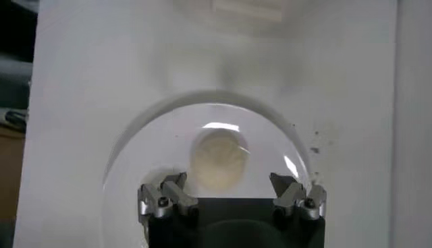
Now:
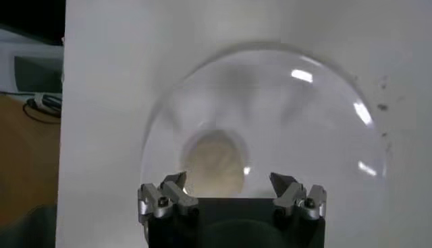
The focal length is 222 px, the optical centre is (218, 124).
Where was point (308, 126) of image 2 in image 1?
[253, 166]
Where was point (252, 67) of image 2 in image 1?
[204, 115]
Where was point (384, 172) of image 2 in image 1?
hidden
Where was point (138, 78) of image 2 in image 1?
[101, 121]
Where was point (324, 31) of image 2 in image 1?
[268, 84]
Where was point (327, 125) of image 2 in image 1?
[268, 165]
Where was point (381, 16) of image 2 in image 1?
[315, 74]
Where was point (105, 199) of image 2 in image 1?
[64, 233]
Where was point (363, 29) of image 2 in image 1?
[300, 84]
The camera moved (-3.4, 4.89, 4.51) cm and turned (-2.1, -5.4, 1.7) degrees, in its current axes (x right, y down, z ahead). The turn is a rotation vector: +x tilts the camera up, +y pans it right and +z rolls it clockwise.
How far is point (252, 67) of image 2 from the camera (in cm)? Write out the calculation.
Match in image 1: (204, 115)
Lens distortion: small
Without the rotation = (204, 115) rotated by (2.1, 5.4, -1.7) degrees = (225, 107)
Disparity in y = 107 - 67 = 40 px
Pixels from centre = 107 - 124 = -17 px
Depth = (focal length * move down - pixels from centre * move ahead) / disparity = (222 * 4.89 - (-17) * 4.51) / 40 = (1085.58 - (-76.67)) / 40 = 1162.25 / 40 = 29.1 cm
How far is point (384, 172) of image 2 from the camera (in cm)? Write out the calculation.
Match in image 1: hidden, so can't triangulate
Depth: about 30.2 cm
